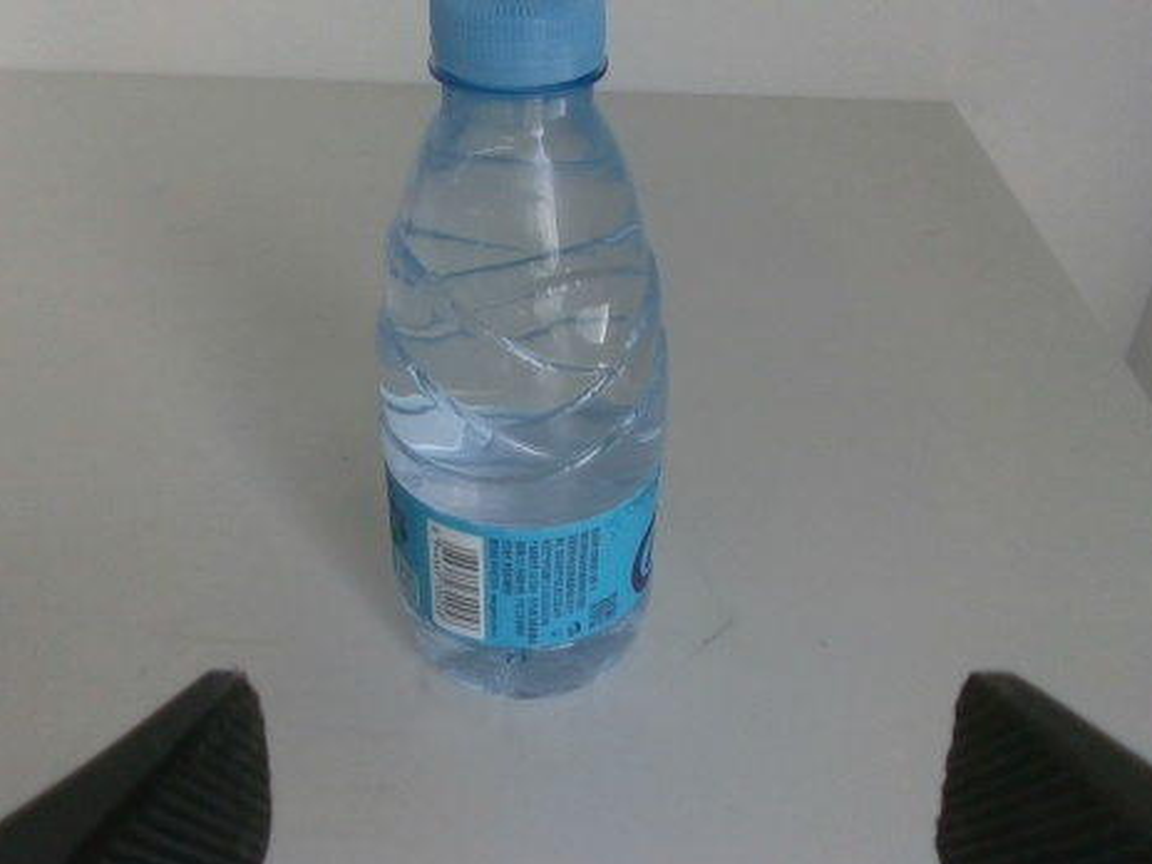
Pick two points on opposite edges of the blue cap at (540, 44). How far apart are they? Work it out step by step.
Physical size: about 3.0 cm
Edges: (433, 44), (602, 44)
Size in the image = 602 - 433 = 169 px
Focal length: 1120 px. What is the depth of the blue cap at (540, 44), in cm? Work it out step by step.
Depth = focal length * physical size / size in the image = 1120 * 3.0 / 169 = 19.9 cm
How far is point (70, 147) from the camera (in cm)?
52.6
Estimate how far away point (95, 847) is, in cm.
8.1
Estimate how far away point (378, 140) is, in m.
0.547
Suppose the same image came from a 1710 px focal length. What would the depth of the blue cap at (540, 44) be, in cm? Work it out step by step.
Depth = focal length * physical size / size in the image = 1710 * 3.0 / 169 = 30.4 cm
